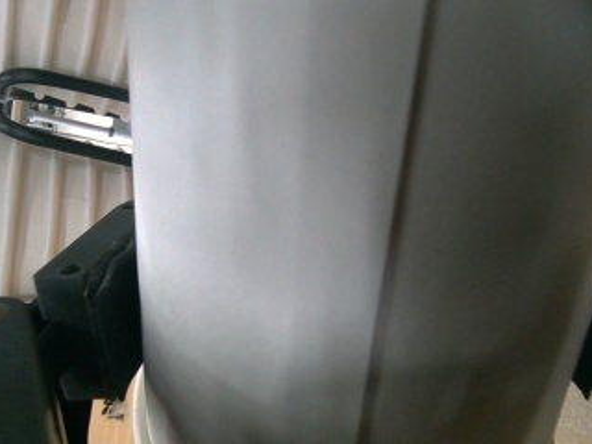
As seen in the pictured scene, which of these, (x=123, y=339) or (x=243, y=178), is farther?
(x=123, y=339)

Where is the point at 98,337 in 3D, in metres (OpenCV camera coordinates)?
(-0.035, 0.020, 0.072)

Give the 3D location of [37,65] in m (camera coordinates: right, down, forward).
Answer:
(-0.113, -0.069, 0.180)

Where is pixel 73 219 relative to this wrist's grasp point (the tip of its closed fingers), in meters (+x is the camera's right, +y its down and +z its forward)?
(-0.114, -0.003, 0.072)

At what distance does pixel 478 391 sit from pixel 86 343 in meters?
0.067

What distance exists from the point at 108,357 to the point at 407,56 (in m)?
0.070

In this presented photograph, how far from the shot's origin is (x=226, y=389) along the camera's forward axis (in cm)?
6.3

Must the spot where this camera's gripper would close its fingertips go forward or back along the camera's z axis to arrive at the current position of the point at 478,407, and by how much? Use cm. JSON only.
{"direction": "back", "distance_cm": 4.8}

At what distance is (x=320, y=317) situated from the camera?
55 mm

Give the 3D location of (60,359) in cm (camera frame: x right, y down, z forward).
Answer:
(-4.1, 2.4, 7.1)

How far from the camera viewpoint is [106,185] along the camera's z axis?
0.194 meters

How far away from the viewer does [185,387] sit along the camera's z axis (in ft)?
0.222

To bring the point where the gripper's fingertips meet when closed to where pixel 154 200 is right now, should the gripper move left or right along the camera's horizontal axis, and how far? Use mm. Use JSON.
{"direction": "left", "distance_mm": 35}

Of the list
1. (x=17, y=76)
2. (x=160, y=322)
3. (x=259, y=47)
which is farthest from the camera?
(x=17, y=76)

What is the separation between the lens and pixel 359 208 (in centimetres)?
4.9

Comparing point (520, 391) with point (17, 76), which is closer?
point (520, 391)

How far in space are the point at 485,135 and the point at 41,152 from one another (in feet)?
0.640

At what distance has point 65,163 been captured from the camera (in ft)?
0.616

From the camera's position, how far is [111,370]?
0.075 m

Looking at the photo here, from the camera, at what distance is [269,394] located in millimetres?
61

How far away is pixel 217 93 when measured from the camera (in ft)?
0.159

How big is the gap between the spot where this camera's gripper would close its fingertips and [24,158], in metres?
0.152

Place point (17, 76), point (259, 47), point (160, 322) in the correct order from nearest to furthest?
point (259, 47) < point (160, 322) < point (17, 76)

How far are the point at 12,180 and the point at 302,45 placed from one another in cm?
17.5

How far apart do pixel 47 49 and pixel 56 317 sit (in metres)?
0.155

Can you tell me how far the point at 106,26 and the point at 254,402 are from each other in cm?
18.5

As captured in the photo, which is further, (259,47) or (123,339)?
(123,339)
